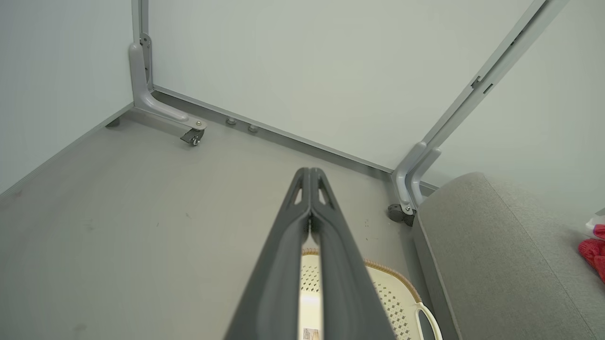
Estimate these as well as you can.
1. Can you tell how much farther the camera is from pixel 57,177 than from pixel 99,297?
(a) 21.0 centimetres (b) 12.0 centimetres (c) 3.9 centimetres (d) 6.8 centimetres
b
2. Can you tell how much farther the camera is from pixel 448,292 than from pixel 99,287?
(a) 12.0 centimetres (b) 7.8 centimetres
a
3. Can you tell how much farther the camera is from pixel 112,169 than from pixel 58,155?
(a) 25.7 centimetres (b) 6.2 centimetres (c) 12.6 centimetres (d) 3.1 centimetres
c
